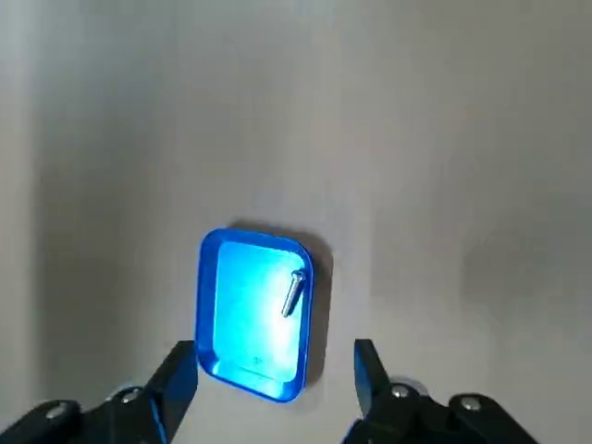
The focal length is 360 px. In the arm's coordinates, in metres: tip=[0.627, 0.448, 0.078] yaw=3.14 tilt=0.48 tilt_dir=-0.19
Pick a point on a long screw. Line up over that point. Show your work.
Long screw: at (293, 293)
Spot straight below the gripper: (340, 307)
Gap right in the image ≈ -0.027 m
Gap up in the image ≈ 0.008 m
Image right, in the arm's axes = (cos(yaw), sin(yaw)) = (cos(3.14), sin(3.14)) = (-1.000, 0.002)
Image up, in the arm's axes = (-sin(yaw), cos(yaw)) = (-0.002, -1.000)
Move = gap right × image right + gap up × image up = -0.027 × (-1.000, 0.002) + 0.008 × (-0.002, -1.000) = (0.027, -0.008) m
Goal = tip + move = (0.627, 0.448) + (0.027, -0.008) = (0.654, 0.440) m
Length of the move = √(0.027² + (-0.008)²) = 0.028 m
Lined up before the move (within 0.02 m)? 0.028 ≥ 0.02, so no
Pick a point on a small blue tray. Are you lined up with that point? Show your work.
Small blue tray: at (242, 314)
Spot straight below the gripper: (340, 307)
Gap right in the image ≈ -0.069 m
Gap up in the image ≈ -0.012 m
Image right, in the arm's axes = (cos(yaw), sin(yaw)) = (cos(3.14), sin(3.14)) = (-1.000, 0.002)
Image up, in the arm's axes = (-sin(yaw), cos(yaw)) = (-0.002, -1.000)
Move = gap right × image right + gap up × image up = -0.069 × (-1.000, 0.002) + (-0.012) × (-0.002, -1.000) = (0.069, 0.012) m
Goal = tip + move = (0.627, 0.448) + (0.069, 0.012) = (0.696, 0.460) m
Length of the move = √(0.069² + 0.012²) = 0.070 m
Lined up (within 0.02 m)? 0.070 ≥ 0.02, so no
